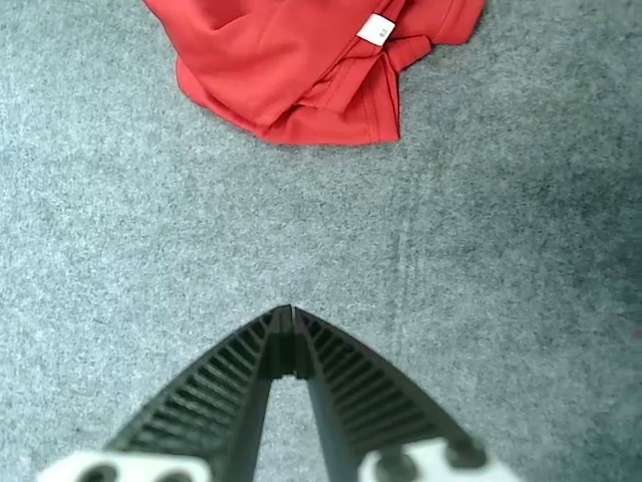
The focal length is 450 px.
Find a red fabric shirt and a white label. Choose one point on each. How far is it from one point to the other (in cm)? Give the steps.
Red fabric shirt: at (284, 69), depth ~ 26.2 cm
White label: at (377, 27), depth ~ 24.9 cm
Offset across the image ~ 5.5 cm
Depth offset = 26.2 - 24.9 = 1.3 cm
Straight-line distance = sqrt(offset across the image**2 + depth offset**2) = sqrt(5.5**2 + 1.3**2) = 5.7 cm
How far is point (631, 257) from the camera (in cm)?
24.3
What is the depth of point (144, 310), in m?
0.324
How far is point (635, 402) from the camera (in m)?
0.237
